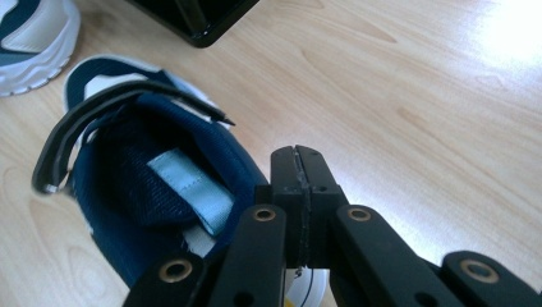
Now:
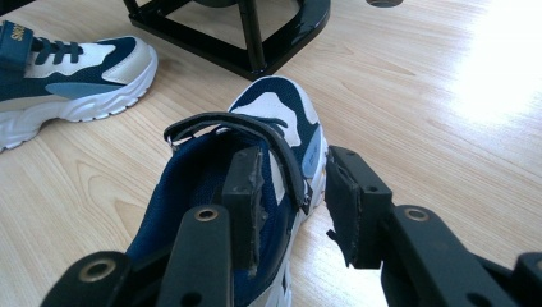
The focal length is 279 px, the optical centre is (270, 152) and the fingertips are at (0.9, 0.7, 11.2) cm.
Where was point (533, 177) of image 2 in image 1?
[511, 197]
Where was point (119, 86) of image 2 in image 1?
[30, 55]
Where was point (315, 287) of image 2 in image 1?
out of view
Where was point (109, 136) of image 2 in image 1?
[28, 116]
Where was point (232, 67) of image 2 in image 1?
[170, 26]
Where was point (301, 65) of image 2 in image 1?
[256, 24]
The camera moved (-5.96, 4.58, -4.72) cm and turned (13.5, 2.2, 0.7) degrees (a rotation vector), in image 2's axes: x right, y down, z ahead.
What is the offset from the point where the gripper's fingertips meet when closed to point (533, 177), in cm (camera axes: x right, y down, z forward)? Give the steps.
In image 1: (511, 197)
Lens distortion: small
Corrected for the turn = (511, 197) rotated by (-13.5, -2.2, -0.7) degrees = (509, 263)
Disparity in y = 263 - 177 = 86 px
Pixels from centre = 263 - 152 = 111 px
Depth = (focal length * move down - pixels from centre * move ahead) / disparity = (279 * 4.58 - 111 * (-4.72)) / 86 = (1277.82 - (-523.92)) / 86 = 1801.74 / 86 = 21.0 cm
Right of the camera ~ 20.0 cm
Down from the camera ~ 1.8 cm
Offset = (right, down, depth) - fingertips = (20.0, 1.8, 21.0) - (0.9, 0.7, 11.2) = (19.1, 1.1, 9.8) cm
Between the fingers? no
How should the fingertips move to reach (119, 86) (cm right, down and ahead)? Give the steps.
In image 1: (30, 55)
Lens distortion: small
Corrected for the turn = (30, 55) rotated by (-13.5, -2.2, -0.7) degrees = (23, 125)
Disparity in x = 23 - 119 = -96 px
Pixels from centre = 23 - 270 = -247 px
Depth = (focal length * move right - pixels from centre * move ahead) / disparity = (279 * (-5.96) - (-247) * (-4.72)) / (-96) = (-1662.84 - 1165.84) / (-96) = -2828.68 / (-96) = 29.5 cm
Right of the camera ~ -16.1 cm
Down from the camera ~ -7.1 cm
Offset = (right, down, depth) - fingertips = (-16.1, -7.1, 29.5) - (0.9, 0.7, 11.2) = (-17.0, -7.8, 18.3) cm
Between the fingers? no
